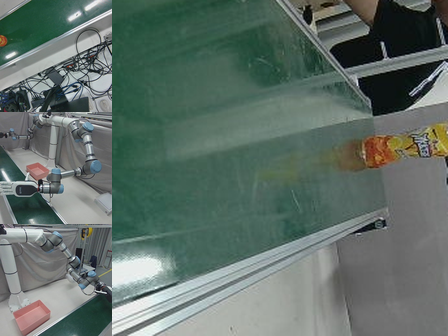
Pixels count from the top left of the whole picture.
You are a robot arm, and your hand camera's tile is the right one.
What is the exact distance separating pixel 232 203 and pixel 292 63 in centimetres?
30.2

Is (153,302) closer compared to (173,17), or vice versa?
(153,302)

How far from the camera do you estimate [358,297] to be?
176.4 centimetres

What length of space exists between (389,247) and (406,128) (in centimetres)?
34.7

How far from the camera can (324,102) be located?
84.5cm

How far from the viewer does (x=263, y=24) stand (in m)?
0.55

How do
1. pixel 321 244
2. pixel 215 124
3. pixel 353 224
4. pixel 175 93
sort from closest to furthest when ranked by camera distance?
pixel 175 93
pixel 215 124
pixel 321 244
pixel 353 224

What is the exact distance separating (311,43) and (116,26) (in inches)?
21.72

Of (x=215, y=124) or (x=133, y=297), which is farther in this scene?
(x=215, y=124)

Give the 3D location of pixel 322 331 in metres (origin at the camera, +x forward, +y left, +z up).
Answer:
(1.413, -0.101, -0.391)

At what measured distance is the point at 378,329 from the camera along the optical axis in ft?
5.74

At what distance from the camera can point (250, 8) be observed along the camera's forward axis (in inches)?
20.36

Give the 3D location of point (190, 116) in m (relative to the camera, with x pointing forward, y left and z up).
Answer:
(0.341, 0.050, 0.029)

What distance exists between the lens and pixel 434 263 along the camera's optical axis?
1683 mm

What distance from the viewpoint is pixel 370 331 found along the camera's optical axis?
1.76 m

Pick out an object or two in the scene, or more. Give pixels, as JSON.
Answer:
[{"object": "bottle", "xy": [409, 144]}]

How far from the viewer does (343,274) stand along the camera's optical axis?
1.78 meters
